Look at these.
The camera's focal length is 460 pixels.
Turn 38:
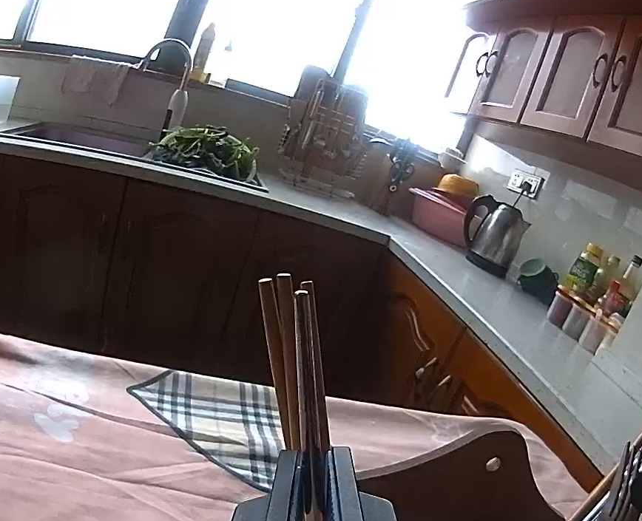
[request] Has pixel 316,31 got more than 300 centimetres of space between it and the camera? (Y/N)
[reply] N
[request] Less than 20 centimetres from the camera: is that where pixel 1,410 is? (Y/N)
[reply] N
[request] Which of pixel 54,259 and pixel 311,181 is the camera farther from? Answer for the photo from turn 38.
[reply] pixel 311,181
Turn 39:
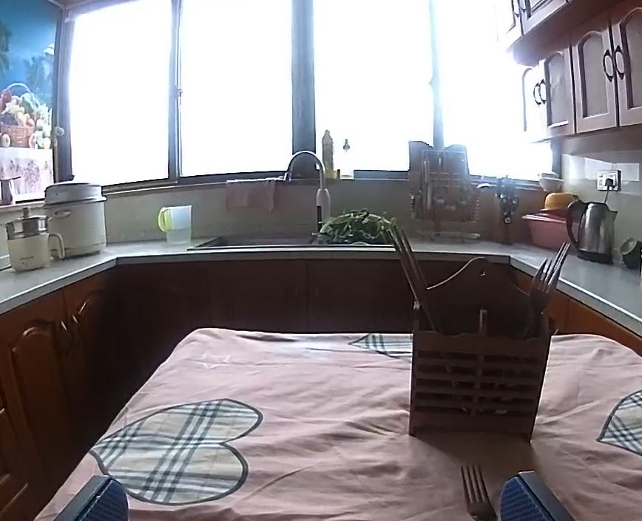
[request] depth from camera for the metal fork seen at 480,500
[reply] approximately 33 centimetres
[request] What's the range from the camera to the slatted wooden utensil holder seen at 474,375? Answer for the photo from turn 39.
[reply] approximately 44 centimetres
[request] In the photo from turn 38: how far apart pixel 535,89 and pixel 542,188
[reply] approximately 41 centimetres
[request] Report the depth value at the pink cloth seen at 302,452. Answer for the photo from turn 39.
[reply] approximately 42 centimetres
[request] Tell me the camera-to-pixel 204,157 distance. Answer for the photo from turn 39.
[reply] approximately 228 centimetres
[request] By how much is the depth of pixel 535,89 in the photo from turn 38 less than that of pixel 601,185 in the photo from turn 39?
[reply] 52 centimetres
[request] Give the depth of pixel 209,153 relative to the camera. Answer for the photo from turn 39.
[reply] approximately 228 centimetres
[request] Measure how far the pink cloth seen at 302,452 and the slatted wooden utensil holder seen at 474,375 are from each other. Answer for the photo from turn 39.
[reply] approximately 19 centimetres
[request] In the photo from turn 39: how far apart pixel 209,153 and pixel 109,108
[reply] approximately 66 centimetres
